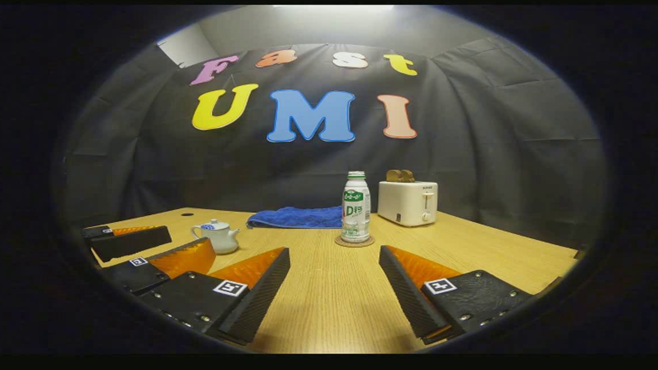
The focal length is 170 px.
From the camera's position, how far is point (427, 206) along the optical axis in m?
0.46

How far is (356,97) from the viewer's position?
649mm

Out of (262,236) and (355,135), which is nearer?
(262,236)

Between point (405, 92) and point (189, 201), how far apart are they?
1229 millimetres

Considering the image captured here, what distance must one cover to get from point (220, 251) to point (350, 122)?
0.66 m

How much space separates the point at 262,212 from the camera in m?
0.53

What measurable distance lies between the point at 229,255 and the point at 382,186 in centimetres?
52.9

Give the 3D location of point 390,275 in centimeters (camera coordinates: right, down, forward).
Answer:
(4.9, 7.8, 10.8)

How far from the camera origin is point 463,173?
1.997 ft

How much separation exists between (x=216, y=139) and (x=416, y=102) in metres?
0.96

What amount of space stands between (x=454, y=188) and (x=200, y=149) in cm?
121.3

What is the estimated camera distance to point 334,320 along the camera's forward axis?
0.12 meters

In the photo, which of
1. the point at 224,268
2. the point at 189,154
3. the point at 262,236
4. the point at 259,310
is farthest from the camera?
the point at 189,154

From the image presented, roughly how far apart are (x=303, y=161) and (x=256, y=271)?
0.59 m

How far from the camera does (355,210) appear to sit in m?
0.35

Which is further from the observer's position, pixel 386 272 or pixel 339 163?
pixel 339 163

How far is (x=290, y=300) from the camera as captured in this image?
160 millimetres

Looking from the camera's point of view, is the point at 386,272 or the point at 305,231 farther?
the point at 305,231

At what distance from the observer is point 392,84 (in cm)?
65.5

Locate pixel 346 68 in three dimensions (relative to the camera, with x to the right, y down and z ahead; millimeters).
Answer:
(94, -649, 638)

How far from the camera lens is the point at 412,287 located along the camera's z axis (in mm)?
70

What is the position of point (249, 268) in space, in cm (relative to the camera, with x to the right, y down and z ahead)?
(-5.5, 6.5, 9.7)

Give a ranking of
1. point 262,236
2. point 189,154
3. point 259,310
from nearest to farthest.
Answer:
point 259,310 → point 262,236 → point 189,154
